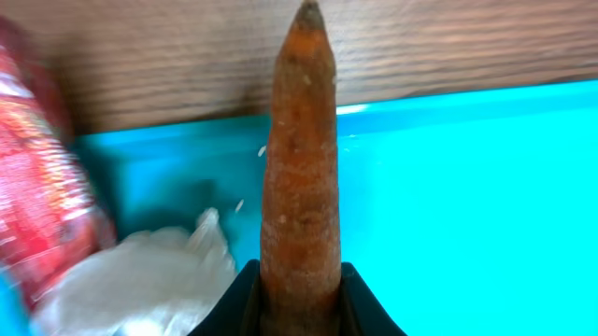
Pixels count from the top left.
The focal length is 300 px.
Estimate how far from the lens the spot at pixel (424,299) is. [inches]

Approx. 6.9 inches

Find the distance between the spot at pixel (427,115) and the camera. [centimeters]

Approx. 14.6 centimeters

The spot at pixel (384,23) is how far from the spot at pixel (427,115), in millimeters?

Approx. 48 millimeters

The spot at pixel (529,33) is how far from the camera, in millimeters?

Approx. 147 millimeters

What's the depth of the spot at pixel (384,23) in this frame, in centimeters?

Approx. 14.3 centimeters

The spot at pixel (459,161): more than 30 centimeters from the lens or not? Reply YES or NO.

NO

